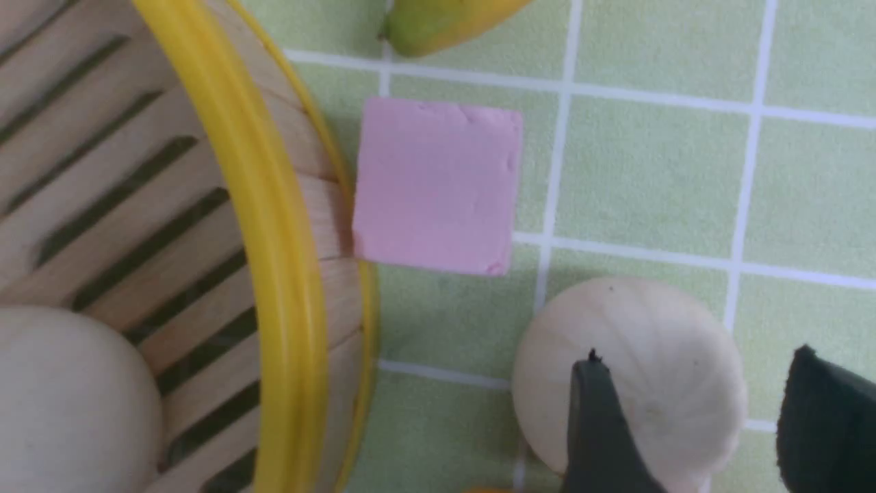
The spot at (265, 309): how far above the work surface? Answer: Roughly 6.3 cm.
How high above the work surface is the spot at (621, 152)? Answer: Roughly 0.0 cm.
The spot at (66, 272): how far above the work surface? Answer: Roughly 2.4 cm.
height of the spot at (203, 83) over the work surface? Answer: Roughly 6.3 cm.
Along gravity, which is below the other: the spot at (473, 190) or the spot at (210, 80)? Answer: The spot at (473, 190).
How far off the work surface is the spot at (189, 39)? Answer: Roughly 6.2 cm.
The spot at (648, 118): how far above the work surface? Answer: Roughly 0.0 cm.
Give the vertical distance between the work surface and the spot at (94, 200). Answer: Roughly 2.2 cm.
